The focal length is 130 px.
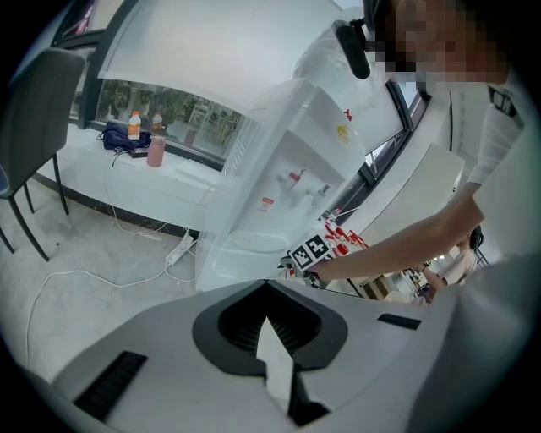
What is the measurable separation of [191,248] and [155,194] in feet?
1.172

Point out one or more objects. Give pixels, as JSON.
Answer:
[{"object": "water dispenser", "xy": [279, 181]}, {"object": "window ledge", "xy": [84, 161]}, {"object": "dark chair", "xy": [38, 109]}]

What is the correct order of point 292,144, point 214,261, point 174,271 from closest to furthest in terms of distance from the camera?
1. point 292,144
2. point 214,261
3. point 174,271

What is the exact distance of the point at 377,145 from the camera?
1107mm

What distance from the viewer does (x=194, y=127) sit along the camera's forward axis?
678 mm

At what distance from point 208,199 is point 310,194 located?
0.489 metres

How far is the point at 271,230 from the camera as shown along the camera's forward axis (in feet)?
1.378

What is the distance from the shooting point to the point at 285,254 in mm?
469

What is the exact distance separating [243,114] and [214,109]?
0.646ft

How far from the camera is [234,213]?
0.960 ft

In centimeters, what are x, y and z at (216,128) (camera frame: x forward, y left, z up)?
(72.6, 36.0, 59.4)

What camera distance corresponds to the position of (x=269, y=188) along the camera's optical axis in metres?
0.312

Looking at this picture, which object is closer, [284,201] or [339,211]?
[284,201]

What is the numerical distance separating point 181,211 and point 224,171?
373 millimetres

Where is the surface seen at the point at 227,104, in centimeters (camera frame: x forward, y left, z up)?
(61.3, 26.0, 69.0)

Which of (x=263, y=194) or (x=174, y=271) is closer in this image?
(x=263, y=194)

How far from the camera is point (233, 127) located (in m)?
0.745

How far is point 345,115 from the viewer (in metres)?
0.204
